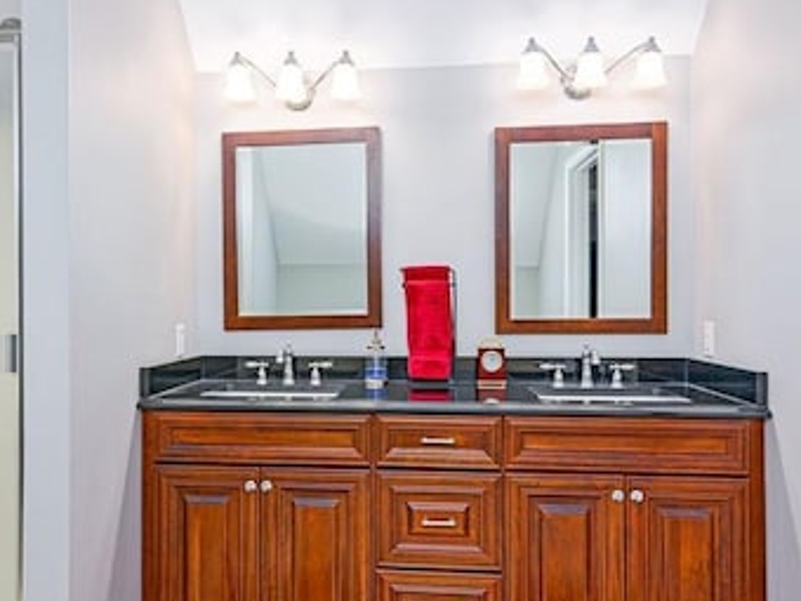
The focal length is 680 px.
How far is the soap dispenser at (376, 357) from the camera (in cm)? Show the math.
Edges: (377, 329), (377, 392)
Real size: about 24.1 cm
Apparent size = 392 - 329 = 63 px
Distance from the camera = focal length * real size / apparent size = 680 * 24.1 / 63 = 260.1 cm
